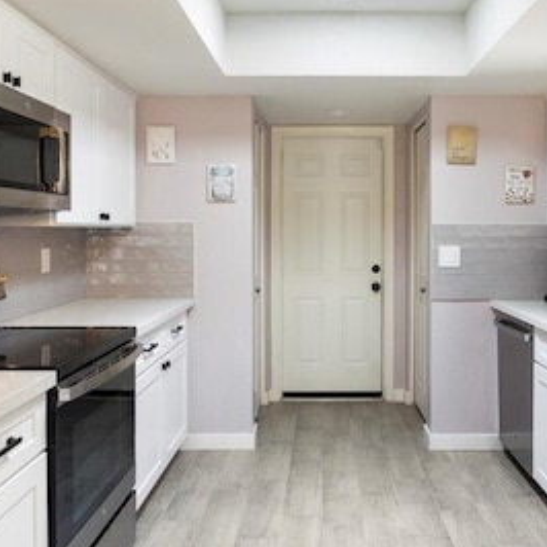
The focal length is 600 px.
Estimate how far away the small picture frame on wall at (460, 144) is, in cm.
368.8
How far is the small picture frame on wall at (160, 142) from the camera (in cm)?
368.9
